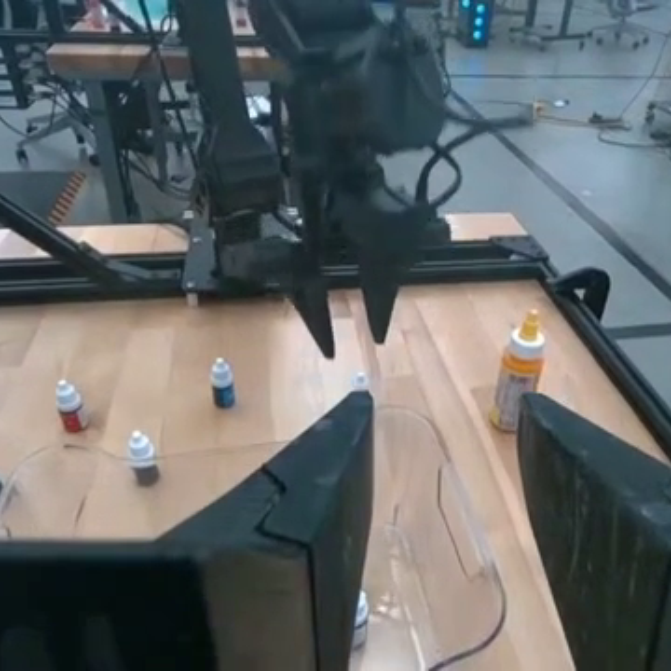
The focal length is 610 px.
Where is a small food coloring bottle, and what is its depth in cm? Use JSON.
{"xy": [71, 409], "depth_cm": 50.0}
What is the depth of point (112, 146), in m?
1.984
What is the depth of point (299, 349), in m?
0.628
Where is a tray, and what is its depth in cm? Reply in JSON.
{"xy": [75, 496], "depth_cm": 46.0}
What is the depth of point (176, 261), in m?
0.722
